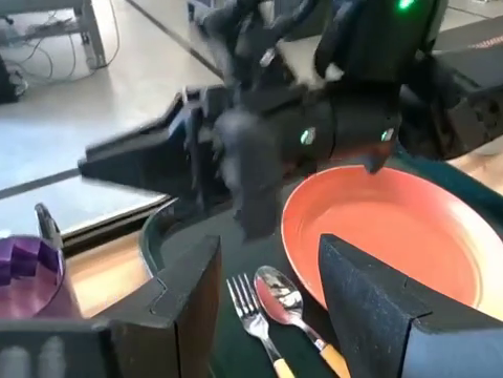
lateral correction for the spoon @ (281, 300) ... right 1.1 inches
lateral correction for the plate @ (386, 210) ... right 7.1 inches
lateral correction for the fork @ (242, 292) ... left 0.5 inches
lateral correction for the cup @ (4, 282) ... left 8.0 inches
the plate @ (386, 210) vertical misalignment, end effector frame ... down 4.8 inches
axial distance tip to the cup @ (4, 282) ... 5.2 inches
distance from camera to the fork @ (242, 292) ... 14.3 inches
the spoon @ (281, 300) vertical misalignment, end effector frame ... down 6.6 inches
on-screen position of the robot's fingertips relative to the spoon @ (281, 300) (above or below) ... above
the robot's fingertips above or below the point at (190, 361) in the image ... above
